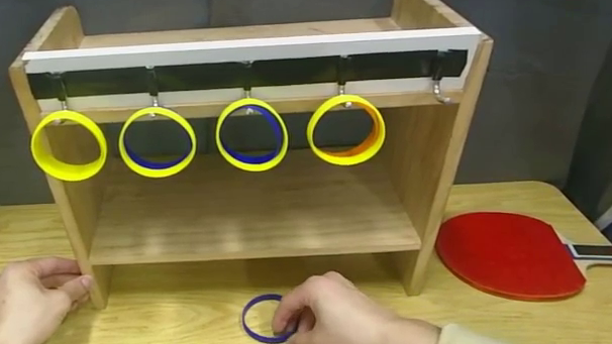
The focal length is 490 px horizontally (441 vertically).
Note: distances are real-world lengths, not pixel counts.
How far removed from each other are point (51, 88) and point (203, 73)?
13.0 centimetres

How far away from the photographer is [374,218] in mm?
612

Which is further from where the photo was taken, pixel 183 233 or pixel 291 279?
pixel 291 279

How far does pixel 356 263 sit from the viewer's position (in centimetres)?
69.1

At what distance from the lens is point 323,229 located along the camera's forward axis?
59.6 cm

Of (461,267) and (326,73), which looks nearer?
(326,73)

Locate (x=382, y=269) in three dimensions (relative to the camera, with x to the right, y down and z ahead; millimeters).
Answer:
(93, 135, 687)

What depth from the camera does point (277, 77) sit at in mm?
406

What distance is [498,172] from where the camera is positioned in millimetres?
781

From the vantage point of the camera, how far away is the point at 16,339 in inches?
17.45

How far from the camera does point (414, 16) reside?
52.9 cm

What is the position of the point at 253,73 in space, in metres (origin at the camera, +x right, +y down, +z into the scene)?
(-0.042, -0.089, 0.399)

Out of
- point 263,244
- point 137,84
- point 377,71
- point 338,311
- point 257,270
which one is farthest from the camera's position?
point 257,270

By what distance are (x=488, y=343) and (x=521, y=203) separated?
387 mm

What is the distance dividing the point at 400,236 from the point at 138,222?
11.98 inches

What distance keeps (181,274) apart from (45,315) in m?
0.203

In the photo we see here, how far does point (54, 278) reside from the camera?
545 millimetres

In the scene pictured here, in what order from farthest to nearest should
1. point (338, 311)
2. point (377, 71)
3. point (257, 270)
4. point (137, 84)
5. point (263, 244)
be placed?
point (257, 270)
point (263, 244)
point (338, 311)
point (377, 71)
point (137, 84)

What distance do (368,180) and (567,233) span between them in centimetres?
27.7

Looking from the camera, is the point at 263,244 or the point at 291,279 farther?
the point at 291,279

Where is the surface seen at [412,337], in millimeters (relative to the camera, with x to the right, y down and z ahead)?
(92, 163, 499)

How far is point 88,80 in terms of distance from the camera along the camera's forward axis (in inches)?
14.94

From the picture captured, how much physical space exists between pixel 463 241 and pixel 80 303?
1.655ft
